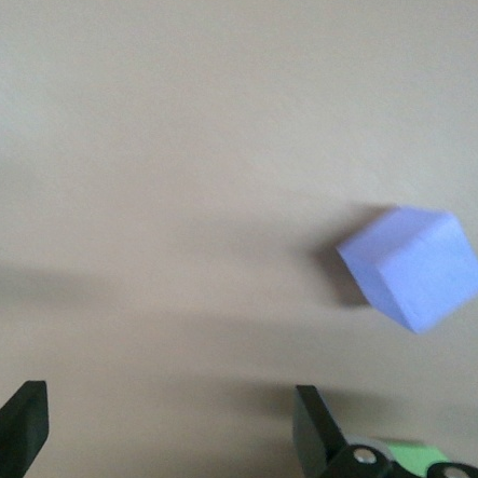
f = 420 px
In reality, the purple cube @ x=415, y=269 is 83 mm wide.
